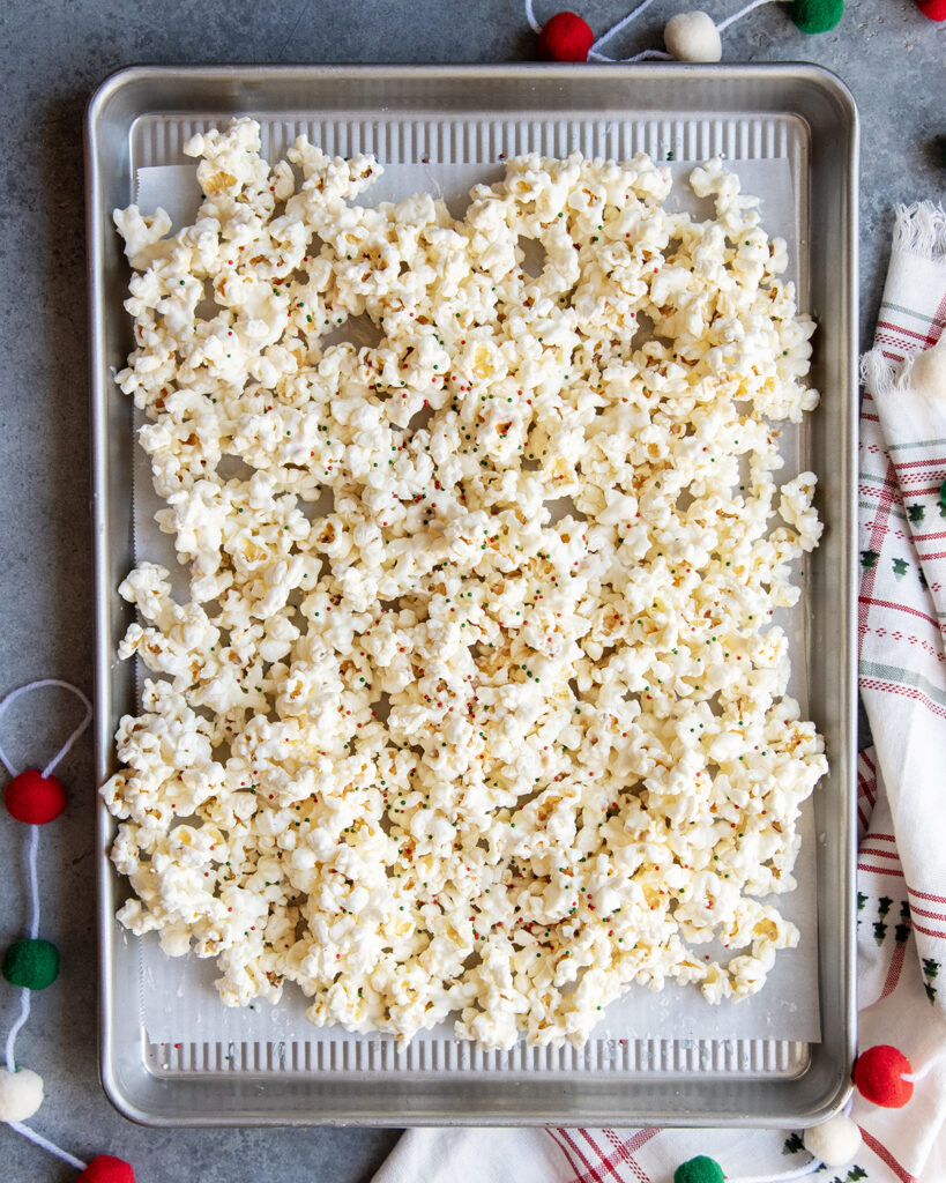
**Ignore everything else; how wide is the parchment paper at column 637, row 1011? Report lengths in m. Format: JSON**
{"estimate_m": 0.313}

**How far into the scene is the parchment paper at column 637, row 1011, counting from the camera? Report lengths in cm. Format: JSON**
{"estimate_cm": 72.3}

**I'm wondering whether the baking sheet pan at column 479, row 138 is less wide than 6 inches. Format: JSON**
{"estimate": false}

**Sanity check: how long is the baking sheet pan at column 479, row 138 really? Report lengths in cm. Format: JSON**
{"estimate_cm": 45.6}

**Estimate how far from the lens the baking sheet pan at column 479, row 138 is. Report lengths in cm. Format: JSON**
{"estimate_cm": 72.4}

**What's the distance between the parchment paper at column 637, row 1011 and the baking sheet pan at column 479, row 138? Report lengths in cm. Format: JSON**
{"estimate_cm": 38.8}

